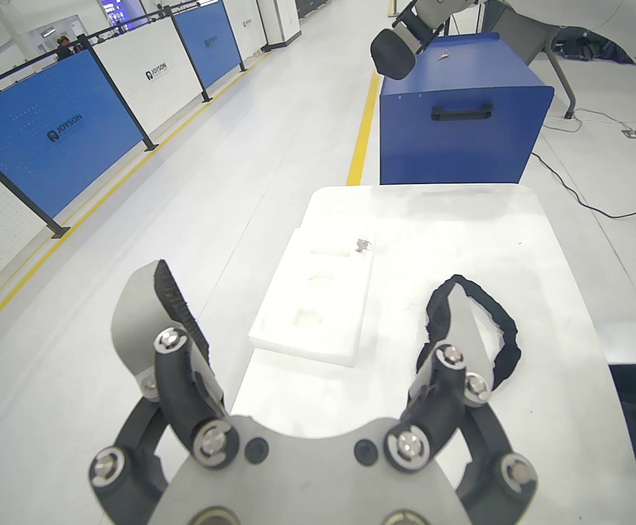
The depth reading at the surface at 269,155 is 232 centimeters.
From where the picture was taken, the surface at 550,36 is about 158 centimeters away.
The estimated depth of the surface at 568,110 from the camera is 195 centimeters.
